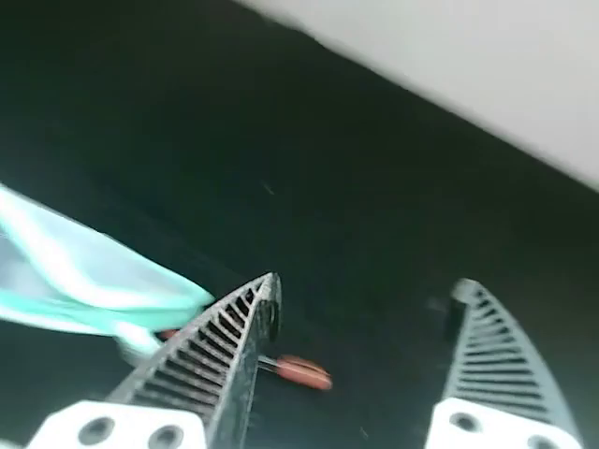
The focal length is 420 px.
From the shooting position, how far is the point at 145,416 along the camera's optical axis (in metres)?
0.075

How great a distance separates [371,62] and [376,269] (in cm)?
28.3

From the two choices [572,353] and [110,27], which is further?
[110,27]

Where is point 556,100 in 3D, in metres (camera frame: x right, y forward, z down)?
(0.283, 0.461, -0.127)

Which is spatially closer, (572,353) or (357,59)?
(572,353)

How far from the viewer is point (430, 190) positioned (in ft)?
1.510

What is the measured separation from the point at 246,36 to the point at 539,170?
0.391 m

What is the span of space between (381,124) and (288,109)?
110 mm

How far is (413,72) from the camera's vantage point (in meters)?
0.539

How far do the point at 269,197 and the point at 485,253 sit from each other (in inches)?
8.92

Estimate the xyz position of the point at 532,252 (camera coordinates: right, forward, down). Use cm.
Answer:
(23.9, 43.1, 3.4)

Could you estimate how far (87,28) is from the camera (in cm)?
54.8

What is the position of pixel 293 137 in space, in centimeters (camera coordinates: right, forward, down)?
(-0.2, 48.4, -9.3)

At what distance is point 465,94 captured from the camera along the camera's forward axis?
20.45 inches

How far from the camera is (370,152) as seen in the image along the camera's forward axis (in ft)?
1.577

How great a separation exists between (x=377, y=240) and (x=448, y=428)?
36.0 cm

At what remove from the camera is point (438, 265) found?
0.420 m

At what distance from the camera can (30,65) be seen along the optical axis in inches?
20.21

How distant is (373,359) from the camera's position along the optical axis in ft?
1.226
